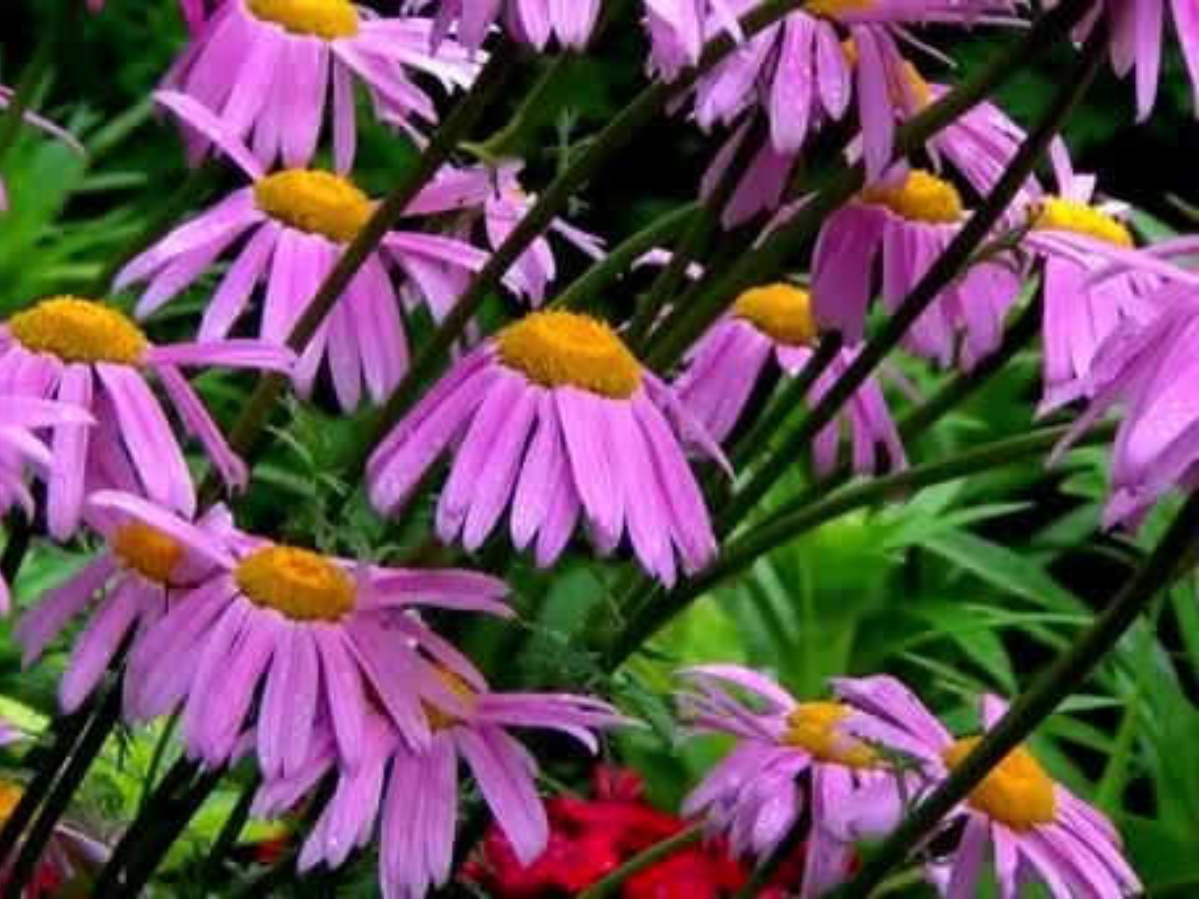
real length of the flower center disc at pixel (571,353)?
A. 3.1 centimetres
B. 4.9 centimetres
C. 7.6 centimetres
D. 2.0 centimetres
D
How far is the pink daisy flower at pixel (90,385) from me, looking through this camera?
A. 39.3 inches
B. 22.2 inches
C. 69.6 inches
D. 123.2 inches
B
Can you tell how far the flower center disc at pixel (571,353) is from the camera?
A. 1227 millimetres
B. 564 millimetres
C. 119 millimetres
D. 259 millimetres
B
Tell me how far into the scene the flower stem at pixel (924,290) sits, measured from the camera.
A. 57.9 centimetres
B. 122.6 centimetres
A
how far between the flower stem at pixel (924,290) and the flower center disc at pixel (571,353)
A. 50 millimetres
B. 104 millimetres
A
